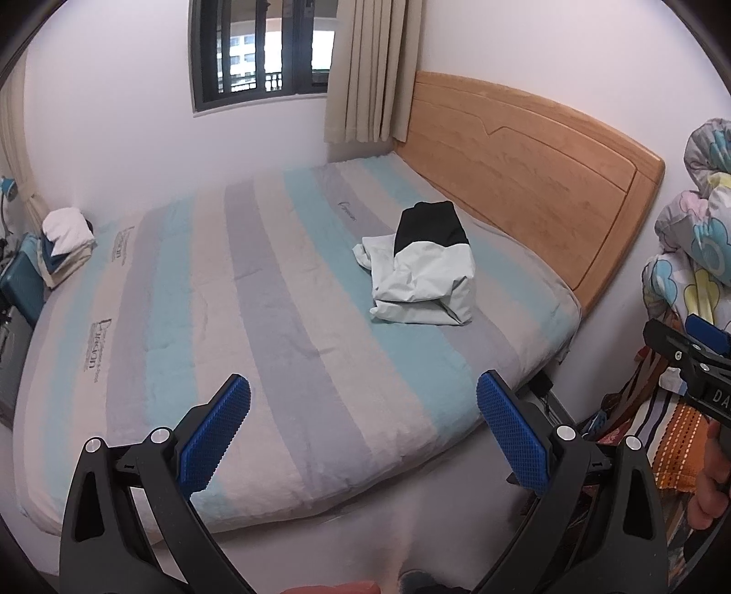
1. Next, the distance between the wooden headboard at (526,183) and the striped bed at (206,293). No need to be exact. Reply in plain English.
Around 116 centimeters.
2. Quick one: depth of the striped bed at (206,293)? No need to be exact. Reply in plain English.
Approximately 73 centimeters.
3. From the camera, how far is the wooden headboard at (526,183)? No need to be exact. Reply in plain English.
Looks like 85 centimeters.
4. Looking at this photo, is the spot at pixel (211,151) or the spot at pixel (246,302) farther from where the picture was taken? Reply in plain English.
That's the spot at pixel (211,151).
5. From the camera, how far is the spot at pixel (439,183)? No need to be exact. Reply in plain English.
Estimated at 128 centimeters.
